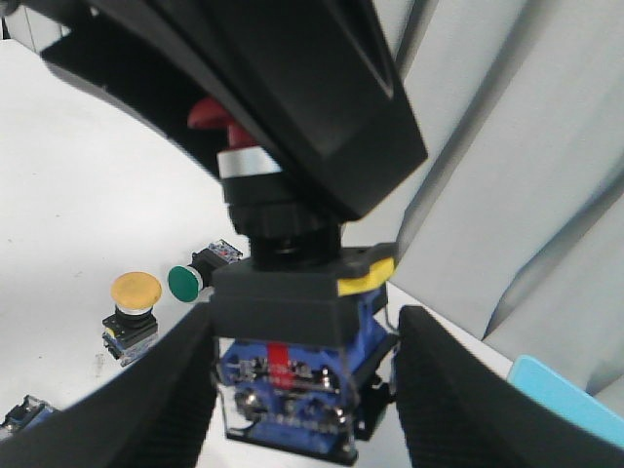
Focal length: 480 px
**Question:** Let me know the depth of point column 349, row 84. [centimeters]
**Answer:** 8.8 cm.

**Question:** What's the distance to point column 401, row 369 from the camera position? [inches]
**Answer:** The camera is 4.3 in from point column 401, row 369.

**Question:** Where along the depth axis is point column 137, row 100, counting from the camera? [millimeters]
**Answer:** Depth: 115 mm.

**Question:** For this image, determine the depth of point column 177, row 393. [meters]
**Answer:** Estimated at 0.081 m.

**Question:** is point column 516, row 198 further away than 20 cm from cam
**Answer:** Yes.

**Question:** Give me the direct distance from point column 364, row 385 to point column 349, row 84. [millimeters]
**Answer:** Looks like 62 mm.

